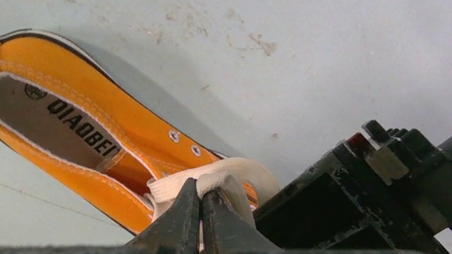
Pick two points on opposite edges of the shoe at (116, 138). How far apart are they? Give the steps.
Real size: about 6.0 cm
Endpoints: (80, 195), (140, 103)
Size in the image = sqrt((140 - 80)^2 + (195 - 103)^2) = 110 px
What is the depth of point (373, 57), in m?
0.300
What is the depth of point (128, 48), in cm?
21.9
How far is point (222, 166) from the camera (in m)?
0.154
